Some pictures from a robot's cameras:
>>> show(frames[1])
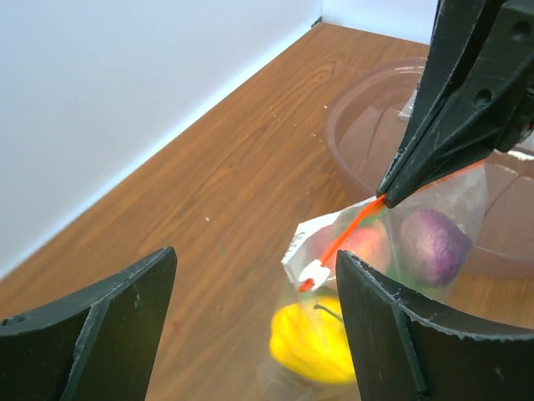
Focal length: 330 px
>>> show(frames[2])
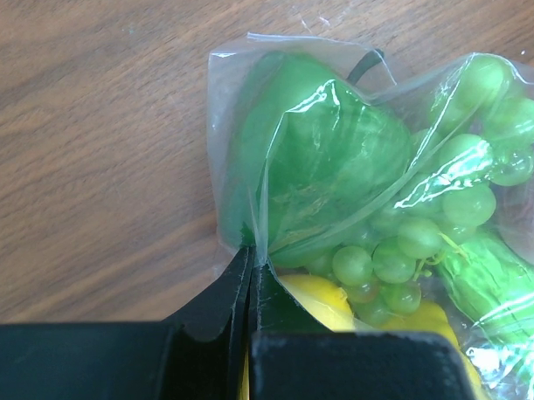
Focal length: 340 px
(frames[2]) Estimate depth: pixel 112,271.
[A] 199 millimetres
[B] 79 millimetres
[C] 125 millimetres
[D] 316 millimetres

A

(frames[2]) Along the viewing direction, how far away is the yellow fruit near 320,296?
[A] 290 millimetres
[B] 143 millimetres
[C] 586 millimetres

B

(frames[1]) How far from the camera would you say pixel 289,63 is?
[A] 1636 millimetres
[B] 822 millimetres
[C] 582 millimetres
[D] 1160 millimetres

B

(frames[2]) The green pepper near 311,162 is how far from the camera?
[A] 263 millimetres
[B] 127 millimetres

B

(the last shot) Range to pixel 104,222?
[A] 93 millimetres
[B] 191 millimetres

B

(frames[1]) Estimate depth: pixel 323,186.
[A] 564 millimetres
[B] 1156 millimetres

A

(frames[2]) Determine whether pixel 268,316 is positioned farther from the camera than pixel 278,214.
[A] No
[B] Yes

A

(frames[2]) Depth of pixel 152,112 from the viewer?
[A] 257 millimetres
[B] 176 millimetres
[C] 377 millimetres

B

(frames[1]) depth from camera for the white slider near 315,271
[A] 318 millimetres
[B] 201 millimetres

B

